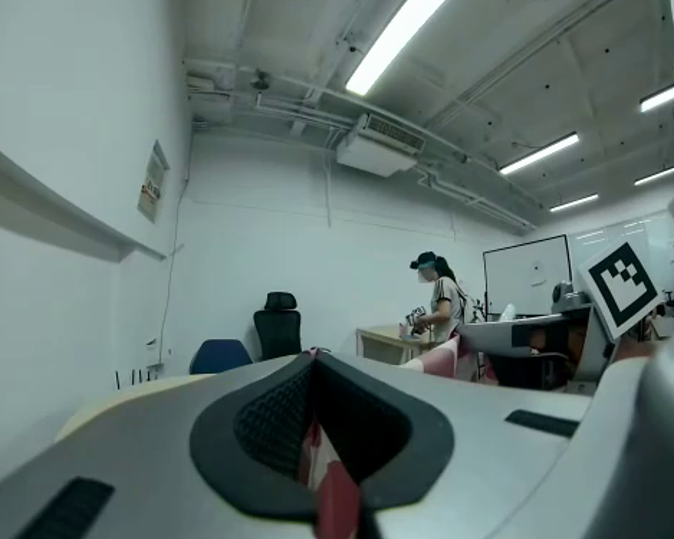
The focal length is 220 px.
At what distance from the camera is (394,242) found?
293.4cm

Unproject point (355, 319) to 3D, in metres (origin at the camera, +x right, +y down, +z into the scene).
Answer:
(0.227, 0.601, 2.586)

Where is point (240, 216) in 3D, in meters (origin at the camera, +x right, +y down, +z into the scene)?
(-0.955, -0.529, 1.987)

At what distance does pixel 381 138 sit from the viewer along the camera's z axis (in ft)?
6.676

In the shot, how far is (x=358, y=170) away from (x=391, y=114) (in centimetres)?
97.7

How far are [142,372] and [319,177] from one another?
8.508 ft

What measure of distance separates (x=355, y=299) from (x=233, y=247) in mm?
1496

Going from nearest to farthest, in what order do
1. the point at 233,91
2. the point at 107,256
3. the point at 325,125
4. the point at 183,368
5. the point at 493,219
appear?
1. the point at 107,256
2. the point at 233,91
3. the point at 183,368
4. the point at 325,125
5. the point at 493,219

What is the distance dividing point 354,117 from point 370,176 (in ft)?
2.981

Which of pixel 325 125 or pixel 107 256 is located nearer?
pixel 107 256

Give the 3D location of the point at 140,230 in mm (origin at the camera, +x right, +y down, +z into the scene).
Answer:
(-1178, -219, 984)

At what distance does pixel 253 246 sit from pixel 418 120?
2293mm

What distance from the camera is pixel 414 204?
318.5 centimetres

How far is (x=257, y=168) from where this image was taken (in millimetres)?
2081

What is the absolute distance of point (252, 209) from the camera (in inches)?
80.53

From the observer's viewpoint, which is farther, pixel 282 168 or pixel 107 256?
pixel 282 168

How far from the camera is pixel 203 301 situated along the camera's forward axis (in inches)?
69.89

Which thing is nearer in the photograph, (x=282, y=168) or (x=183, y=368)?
(x=183, y=368)

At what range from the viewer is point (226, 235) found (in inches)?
75.34

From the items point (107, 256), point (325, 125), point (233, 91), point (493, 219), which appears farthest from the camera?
point (493, 219)

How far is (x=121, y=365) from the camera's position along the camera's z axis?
0.937 m

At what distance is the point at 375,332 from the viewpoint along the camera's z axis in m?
2.340

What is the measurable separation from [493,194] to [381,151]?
10.161ft
